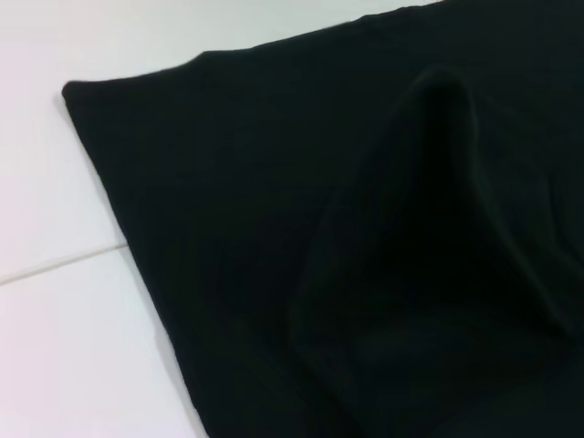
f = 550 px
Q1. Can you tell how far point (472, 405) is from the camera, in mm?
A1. Somewhere near 228 mm.

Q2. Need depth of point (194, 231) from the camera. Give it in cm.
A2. Its depth is about 29.4 cm.

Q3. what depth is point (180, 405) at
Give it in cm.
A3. Roughly 23.2 cm.

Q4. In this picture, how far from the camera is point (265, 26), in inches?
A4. The depth is 18.0 in.

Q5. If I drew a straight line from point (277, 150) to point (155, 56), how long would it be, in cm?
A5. Estimated: 15.0 cm.

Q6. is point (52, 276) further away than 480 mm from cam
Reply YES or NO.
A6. NO

